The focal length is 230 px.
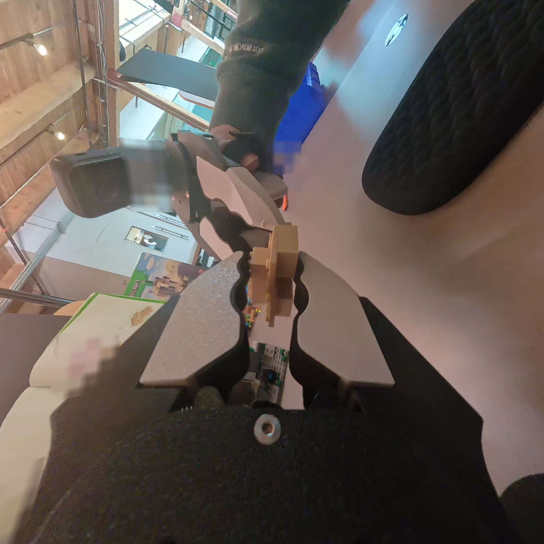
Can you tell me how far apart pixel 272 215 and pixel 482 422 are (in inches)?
6.57

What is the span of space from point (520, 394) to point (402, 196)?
16.0cm

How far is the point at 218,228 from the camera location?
7.54 inches

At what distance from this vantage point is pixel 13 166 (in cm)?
343.1

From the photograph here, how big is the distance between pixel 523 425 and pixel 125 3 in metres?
7.335

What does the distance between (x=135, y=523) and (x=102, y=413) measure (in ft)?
0.086

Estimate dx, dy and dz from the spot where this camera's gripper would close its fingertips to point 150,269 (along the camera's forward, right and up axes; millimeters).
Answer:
(475, -329, -3)

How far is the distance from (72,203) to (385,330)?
8.55 inches

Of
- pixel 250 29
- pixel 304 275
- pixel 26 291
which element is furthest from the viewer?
pixel 26 291

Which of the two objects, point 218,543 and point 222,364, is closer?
point 218,543

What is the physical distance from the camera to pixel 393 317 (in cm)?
19.8

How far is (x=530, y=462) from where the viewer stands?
0.363 feet

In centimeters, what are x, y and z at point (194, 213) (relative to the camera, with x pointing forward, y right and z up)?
(21.0, -7.2, 5.4)

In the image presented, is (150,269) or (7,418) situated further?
(150,269)

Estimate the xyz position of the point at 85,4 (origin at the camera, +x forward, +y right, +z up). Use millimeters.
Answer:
(3495, -2857, 4098)

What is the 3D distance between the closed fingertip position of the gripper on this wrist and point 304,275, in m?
0.043

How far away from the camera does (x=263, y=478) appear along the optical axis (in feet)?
0.138

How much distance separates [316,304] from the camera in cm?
8.9

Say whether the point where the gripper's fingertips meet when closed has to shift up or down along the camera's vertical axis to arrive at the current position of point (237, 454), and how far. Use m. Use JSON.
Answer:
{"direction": "down", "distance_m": 0.045}

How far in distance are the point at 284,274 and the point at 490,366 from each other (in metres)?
0.134

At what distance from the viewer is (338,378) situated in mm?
64

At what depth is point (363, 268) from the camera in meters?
0.245

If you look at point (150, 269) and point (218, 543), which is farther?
point (150, 269)

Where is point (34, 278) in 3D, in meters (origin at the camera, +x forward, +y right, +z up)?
(4.369, -4.537, -0.133)

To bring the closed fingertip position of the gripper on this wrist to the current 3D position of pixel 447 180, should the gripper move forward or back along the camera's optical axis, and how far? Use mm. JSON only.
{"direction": "forward", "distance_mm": 33}

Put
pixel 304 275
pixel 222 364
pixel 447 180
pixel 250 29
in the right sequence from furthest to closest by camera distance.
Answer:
1. pixel 250 29
2. pixel 447 180
3. pixel 304 275
4. pixel 222 364

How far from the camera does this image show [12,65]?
2.936m
